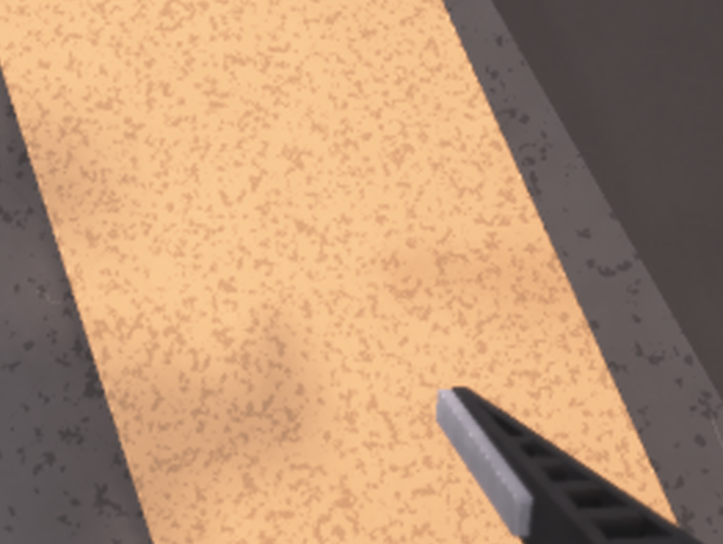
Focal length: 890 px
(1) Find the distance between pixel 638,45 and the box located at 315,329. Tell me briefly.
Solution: ~17.4 centimetres
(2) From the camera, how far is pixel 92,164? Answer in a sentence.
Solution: I'd estimate 23.3 centimetres.
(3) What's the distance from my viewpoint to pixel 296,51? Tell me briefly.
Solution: Depth: 25.1 centimetres.
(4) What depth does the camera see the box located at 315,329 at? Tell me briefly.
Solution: Close to 24.3 centimetres.
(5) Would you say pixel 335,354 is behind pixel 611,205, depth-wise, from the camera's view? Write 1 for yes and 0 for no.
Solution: 0
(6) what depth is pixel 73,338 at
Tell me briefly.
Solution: About 27.8 centimetres from the camera.
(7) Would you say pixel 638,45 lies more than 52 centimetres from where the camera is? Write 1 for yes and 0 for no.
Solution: 0
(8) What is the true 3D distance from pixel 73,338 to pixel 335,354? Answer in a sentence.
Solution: The distance is about 9.1 centimetres.
